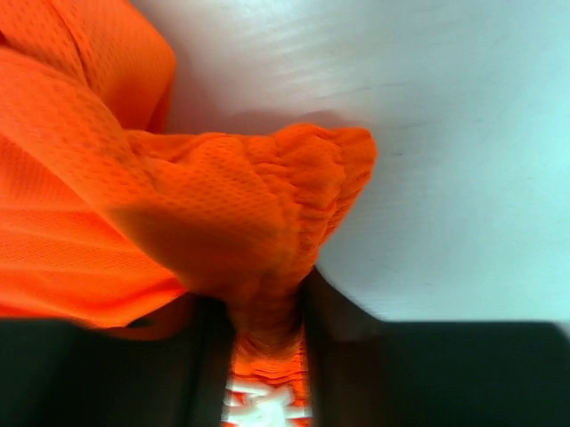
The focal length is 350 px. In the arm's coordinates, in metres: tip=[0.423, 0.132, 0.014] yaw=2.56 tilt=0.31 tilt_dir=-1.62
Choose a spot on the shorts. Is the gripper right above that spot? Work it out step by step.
Shorts: at (249, 213)
Where the gripper would land: (270, 257)
Offset right in the picture: about 0.002 m
Offset up in the picture: about 0.047 m
Picture right, in the arm's axes = (cos(yaw), sin(yaw)) = (cos(2.56), sin(2.56)) = (-0.836, 0.549)
Picture up, in the arm's axes = (-sin(yaw), cos(yaw)) = (-0.549, -0.836)
Move = offset right * picture right + offset up * picture up = 0.002 * (-0.836, 0.549) + 0.047 * (-0.549, -0.836) = (-0.027, -0.038) m
New position = tip + move = (0.423, 0.132) + (-0.027, -0.038) = (0.396, 0.094) m
Distance to move = sqrt((-0.027)^2 + (-0.038)^2) = 0.047 m
Lined up (within 0.02 m)? 0.047 >= 0.02, so no
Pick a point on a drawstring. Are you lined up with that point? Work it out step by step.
Drawstring: at (264, 414)
Where the gripper would land: (270, 257)
Offset right in the picture: about 0.000 m
Offset up in the picture: about -0.086 m
Picture right, in the arm's axes = (cos(yaw), sin(yaw)) = (cos(2.56), sin(2.56)) = (-0.836, 0.549)
Picture up, in the arm's axes = (-sin(yaw), cos(yaw)) = (-0.549, -0.836)
Move = offset right * picture right + offset up * picture up = 0.000 * (-0.836, 0.549) + (-0.086) * (-0.549, -0.836) = (0.047, 0.072) m
New position = tip + move = (0.423, 0.132) + (0.047, 0.072) = (0.470, 0.204) m
Distance to move = sqrt(0.047^2 + 0.072^2) = 0.086 m
Lined up (within 0.02 m)? 0.086 >= 0.02, so no
